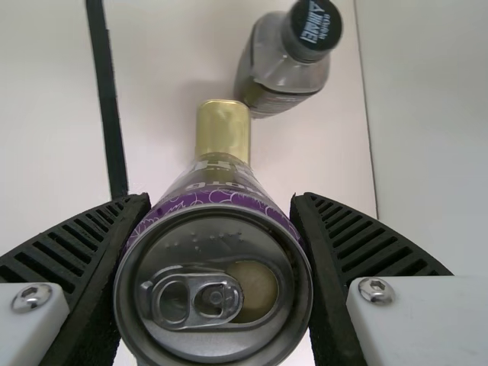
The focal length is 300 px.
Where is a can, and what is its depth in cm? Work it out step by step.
Position in the image: (212, 287)
Edges: (133, 232), (297, 232)
Size in pixels = 297 - 133 = 164 px
Actual size ≈ 4.7 cm
Distance = focal length * actual size / size in pixels = 300 * 4.7 / 164 = 8.6 cm
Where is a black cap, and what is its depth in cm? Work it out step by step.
Position in the image: (313, 24)
Edges: (281, 31), (341, 31)
Size in pixels = 341 - 281 = 60 px
Actual size ≈ 4.0 cm
Distance = focal length * actual size / size in pixels = 300 * 4.0 / 60 = 20.0 cm
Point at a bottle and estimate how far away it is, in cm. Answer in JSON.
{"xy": [285, 60], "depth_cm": 22.1}
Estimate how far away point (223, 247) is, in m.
0.083
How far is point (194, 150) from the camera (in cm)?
34.3
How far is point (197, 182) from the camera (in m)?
0.100
